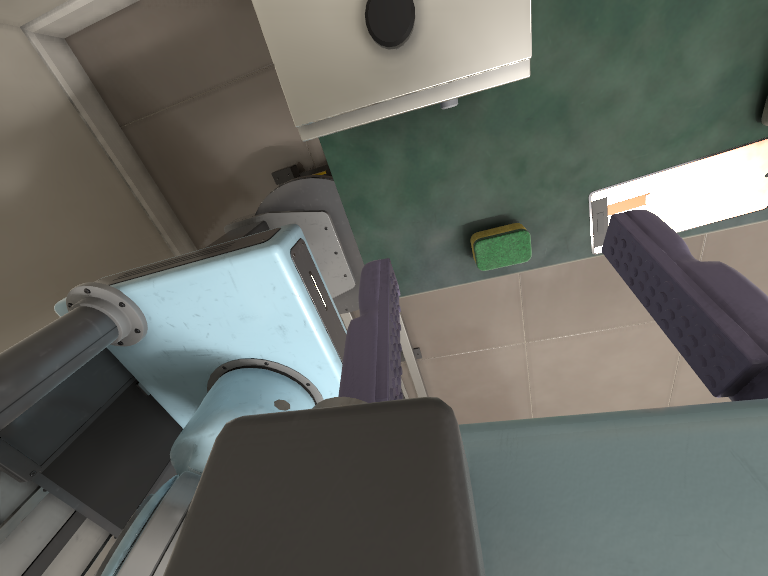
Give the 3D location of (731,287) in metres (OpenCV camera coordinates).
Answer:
(0.080, 0.000, 0.071)

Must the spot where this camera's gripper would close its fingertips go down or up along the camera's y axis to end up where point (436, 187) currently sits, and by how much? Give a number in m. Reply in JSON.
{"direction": "up", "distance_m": 0.096}

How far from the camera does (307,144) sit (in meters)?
1.002

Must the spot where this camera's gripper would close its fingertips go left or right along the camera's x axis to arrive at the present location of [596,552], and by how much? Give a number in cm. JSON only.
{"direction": "right", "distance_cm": 2.2}

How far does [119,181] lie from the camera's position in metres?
0.990

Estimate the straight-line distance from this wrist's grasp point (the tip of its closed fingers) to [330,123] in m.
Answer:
0.117

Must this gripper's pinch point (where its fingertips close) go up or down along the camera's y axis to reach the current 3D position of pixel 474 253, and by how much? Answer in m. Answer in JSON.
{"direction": "up", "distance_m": 0.030}

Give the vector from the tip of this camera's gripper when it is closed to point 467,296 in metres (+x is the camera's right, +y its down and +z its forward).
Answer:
(0.329, 0.040, 1.120)

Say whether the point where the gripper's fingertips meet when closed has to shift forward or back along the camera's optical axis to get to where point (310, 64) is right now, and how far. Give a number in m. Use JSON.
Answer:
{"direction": "forward", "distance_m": 0.045}

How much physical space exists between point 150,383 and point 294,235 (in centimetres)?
30.7

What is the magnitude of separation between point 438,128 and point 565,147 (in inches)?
4.67

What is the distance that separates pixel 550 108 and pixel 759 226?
132.3 centimetres

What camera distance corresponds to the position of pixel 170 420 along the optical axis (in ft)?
1.553

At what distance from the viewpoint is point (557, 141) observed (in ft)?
0.933

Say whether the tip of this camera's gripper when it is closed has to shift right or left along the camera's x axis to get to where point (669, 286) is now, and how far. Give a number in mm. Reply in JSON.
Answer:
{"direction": "right", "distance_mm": 67}

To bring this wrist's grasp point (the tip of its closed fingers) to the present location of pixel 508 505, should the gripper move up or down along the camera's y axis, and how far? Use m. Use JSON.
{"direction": "down", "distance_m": 0.037}

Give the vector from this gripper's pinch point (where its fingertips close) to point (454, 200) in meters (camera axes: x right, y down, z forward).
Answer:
(0.068, -0.084, 0.199)

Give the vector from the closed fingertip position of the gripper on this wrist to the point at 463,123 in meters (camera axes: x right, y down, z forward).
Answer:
(0.068, -0.144, 0.164)

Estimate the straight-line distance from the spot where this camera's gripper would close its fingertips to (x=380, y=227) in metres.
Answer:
0.228

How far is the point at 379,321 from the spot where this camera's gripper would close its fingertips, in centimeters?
3.1
